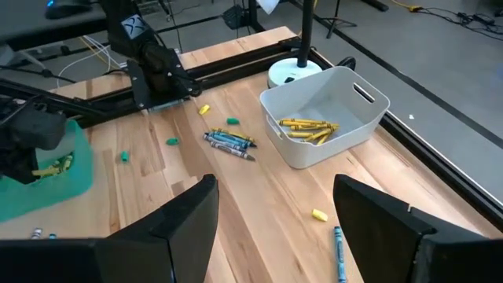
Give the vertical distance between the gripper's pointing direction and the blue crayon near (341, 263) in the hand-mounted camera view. Around 21.5 centimetres down, I think.
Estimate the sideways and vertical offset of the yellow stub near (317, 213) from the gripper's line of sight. Move 8.0 centimetres right and 18.0 centimetres down to align with the yellow stub near (317, 213).
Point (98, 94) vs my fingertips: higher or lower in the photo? Point (98, 94) is higher in the photo.
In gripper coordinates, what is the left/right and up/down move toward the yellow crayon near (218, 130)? The alignment correction needed for the yellow crayon near (218, 130) in the gripper frame is 8.5 centimetres left and 10.0 centimetres down.
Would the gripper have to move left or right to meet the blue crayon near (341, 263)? Pretty sure it's right.
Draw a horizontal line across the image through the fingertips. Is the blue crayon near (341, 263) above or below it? The blue crayon near (341, 263) appears below the fingertips in the image.
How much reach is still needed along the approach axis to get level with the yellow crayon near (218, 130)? 38.2 centimetres from the fingertips.
